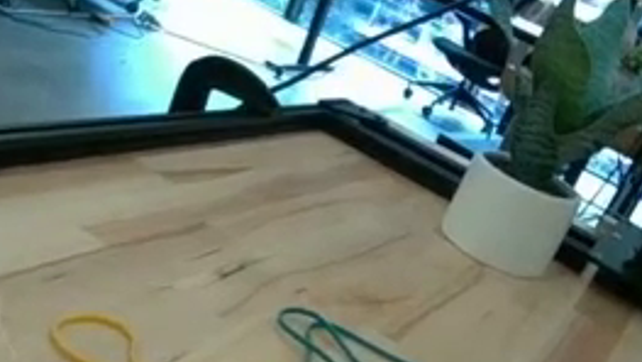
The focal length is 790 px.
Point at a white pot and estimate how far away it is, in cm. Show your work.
Pixel: (508, 221)
Endpoints: (456, 191), (559, 242)
Size in pixels = √((559 − 456)² + (242 − 191)²) = 115 px
Real size ≈ 9.6 cm
Distance = focal length × real size ÷ size in pixels = 790 × 9.6 ÷ 115 = 65.9 cm
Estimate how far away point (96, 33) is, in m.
4.09
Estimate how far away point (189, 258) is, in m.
0.48
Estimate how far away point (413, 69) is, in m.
4.21
